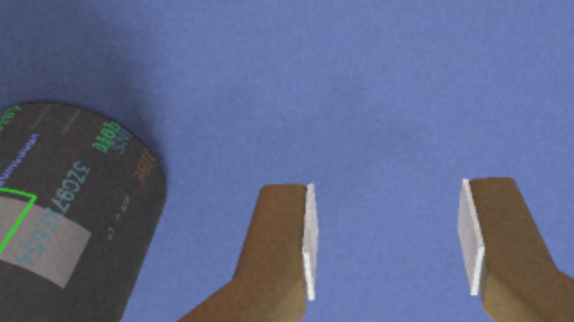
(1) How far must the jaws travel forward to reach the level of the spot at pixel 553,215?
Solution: 90mm
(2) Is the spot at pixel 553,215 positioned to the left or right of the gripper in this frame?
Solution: Right
